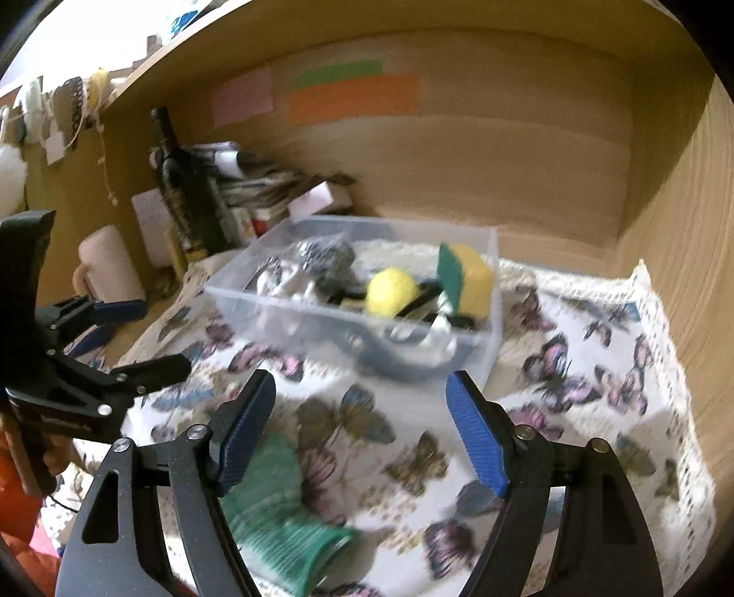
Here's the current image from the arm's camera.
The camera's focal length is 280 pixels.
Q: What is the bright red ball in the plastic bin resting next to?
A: The ball is yellow, not red; it's next to a sponge.
Q: Distance between the yellow ball near (390,287) and the yellow-green sponge near (465,276) please
Give it in centimetres.
A: approx 7.3 centimetres
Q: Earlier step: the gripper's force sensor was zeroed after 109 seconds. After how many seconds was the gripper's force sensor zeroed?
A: The force sensor was zeroed after 109 seconds.
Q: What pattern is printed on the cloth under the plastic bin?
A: Butterflies.
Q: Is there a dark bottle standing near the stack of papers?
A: Yes, there is.
Q: what is distance of the yellow ball near (390,287) to the camera
Give it in centimetres.
A: Around 24.6 centimetres.
Q: Find the distance between the spot at (480,344) and the camera. Give it in centimetres.
A: 16.2 centimetres.
Q: Can you measure the spot at (242,89) to the butterfly-print cloth near (573,349)? Give it in centimetres.
A: Just about 60.4 centimetres.
